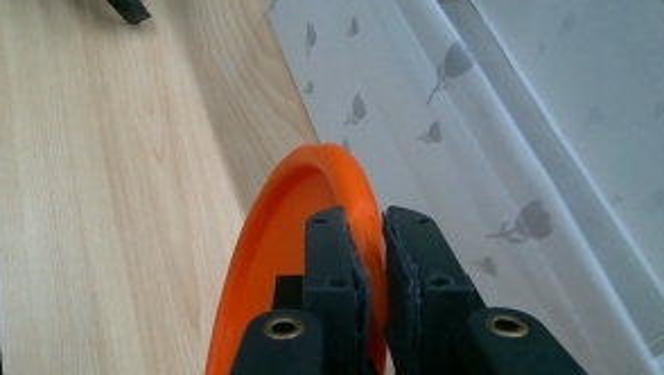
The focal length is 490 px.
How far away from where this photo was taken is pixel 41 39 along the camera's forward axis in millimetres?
435

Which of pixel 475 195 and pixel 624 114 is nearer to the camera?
pixel 475 195

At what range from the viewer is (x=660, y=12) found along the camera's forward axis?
1.385 feet

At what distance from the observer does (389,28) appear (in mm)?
309

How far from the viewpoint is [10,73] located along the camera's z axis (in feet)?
1.34

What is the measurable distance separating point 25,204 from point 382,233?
337 millimetres

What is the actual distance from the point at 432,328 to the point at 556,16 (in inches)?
20.57

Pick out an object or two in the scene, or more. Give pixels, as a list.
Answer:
- plate (296, 265)

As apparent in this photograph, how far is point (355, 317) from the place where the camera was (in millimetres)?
80

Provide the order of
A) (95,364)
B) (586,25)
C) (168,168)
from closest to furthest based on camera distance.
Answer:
(95,364), (168,168), (586,25)

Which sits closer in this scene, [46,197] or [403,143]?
[403,143]

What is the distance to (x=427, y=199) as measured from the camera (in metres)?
0.30

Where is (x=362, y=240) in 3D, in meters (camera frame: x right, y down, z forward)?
(0.007, 0.012, 0.111)

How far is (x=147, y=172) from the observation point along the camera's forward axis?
393 mm

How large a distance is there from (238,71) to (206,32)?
56 mm

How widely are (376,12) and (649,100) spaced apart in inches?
11.28

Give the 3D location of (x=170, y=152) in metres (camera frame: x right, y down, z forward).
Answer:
(-0.134, -0.029, 0.408)

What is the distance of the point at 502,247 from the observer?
9.91 inches
